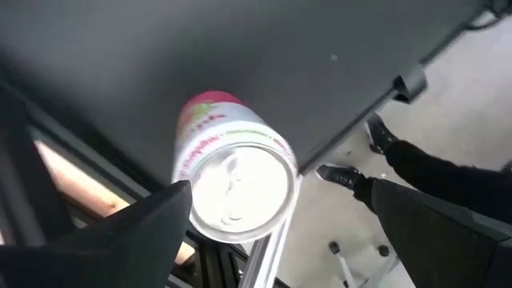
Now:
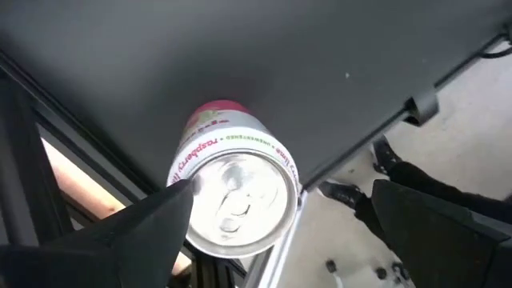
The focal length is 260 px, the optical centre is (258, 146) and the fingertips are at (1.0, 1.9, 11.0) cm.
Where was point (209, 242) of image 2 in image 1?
[215, 230]
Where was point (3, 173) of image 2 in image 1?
[4, 176]
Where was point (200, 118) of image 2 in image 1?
[195, 113]
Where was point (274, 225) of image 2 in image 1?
[275, 211]
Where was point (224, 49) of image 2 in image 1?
[210, 39]
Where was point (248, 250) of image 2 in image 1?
[251, 236]
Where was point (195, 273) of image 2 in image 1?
[199, 261]
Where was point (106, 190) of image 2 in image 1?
[107, 187]
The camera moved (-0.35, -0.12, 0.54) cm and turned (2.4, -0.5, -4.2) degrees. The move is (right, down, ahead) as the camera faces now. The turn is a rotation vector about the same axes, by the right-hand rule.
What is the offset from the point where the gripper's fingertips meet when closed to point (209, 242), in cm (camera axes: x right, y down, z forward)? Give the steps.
Same point in image 1: (215, 230)
Lens distortion: small
Without the rotation = (215, 230) rotated by (-2.4, 0.5, 4.2) degrees = (210, 239)
Disparity in y = 239 - 242 = -3 px, too small to triangulate
Estimated depth ≈ 13.0 cm
Right of the camera = (x - centre x) · depth / focal length = (209 - 258) · 13.0 / 260 = -2.5 cm
Down from the camera = (y - centre y) · depth / focal length = (242 - 146) · 13.0 / 260 = 4.8 cm
From the fingertips = (right, down, depth) - fingertips = (-2.5, 4.8, 13.0) - (1.0, 1.9, 11.0) = (-3.5, 2.9, 2.0) cm
Between the fingers? no
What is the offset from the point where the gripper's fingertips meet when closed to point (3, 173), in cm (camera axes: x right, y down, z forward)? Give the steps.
Same point in image 1: (4, 176)
Lens distortion: small
Without the rotation = (4, 176) rotated by (-2.4, 0.5, 4.2) degrees = (5, 168)
Disparity in y = 168 - 173 = -5 px, too small to triangulate
Estimated depth ≈ 13.1 cm
Right of the camera ≈ -13.0 cm
Down from the camera ≈ 1.3 cm
From the fingertips = (right, down, depth) - fingertips = (-13.0, 1.3, 13.1) - (1.0, 1.9, 11.0) = (-14.0, -0.6, 2.1) cm
Between the fingers? no
